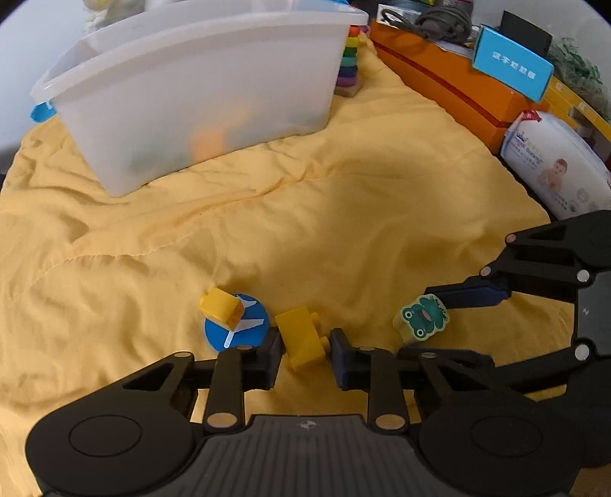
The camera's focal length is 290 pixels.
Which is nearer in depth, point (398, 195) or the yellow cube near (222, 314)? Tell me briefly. Pretty sure it's the yellow cube near (222, 314).
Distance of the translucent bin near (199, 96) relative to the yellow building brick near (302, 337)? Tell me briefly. roughly 186 mm
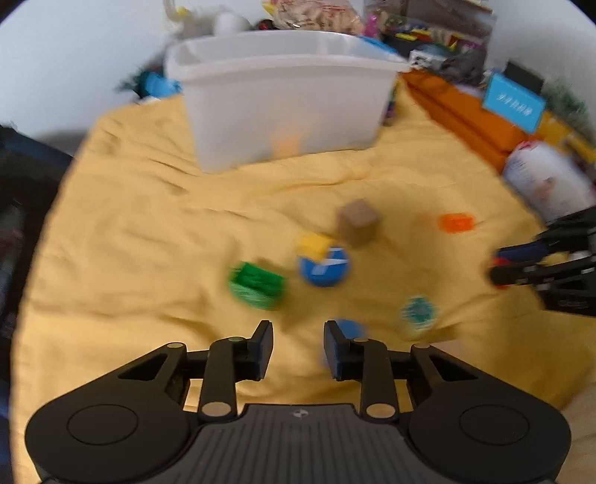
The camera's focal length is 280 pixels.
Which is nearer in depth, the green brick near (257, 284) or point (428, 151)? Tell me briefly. Pretty sure it's the green brick near (257, 284).
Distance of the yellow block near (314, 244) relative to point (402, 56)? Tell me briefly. roughly 666 mm
